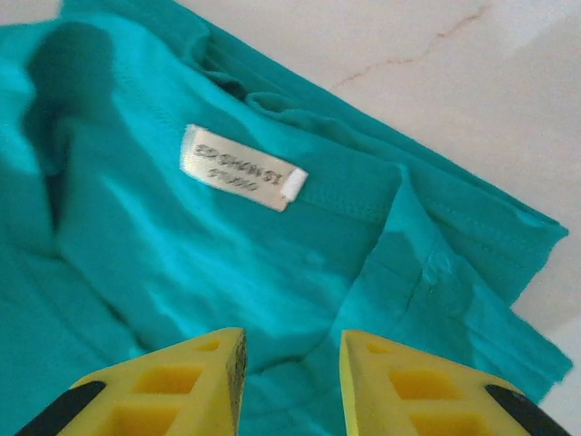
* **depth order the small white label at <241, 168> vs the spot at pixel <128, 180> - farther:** the spot at pixel <128, 180>
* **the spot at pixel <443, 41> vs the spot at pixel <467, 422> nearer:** the spot at pixel <467, 422>
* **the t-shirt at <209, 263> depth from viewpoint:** 5 in
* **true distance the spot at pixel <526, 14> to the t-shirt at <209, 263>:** 5 in
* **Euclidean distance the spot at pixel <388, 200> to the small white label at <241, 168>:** 2 in
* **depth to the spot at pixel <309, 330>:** 5 in
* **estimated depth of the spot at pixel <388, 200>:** 5 in
